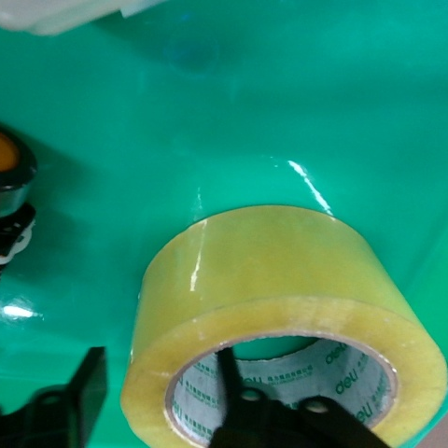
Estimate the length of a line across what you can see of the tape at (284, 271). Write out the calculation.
True size ≈ 9.1 cm
Edge pixels: (135, 327), (422, 324)
Size in pixels = √((422 - 135)² + (327 - 324)²) = 287 px
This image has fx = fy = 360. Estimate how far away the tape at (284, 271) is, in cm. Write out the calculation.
Distance from the camera = focal length · true size / size in pixels = 360 · 9.1 / 287 = 11.4 cm
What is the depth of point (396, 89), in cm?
10.9
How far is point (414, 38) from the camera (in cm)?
10.2
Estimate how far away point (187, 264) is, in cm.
12.8
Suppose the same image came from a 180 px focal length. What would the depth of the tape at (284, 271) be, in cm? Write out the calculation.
Distance from the camera = focal length · true size / size in pixels = 180 · 9.1 / 287 = 5.7 cm
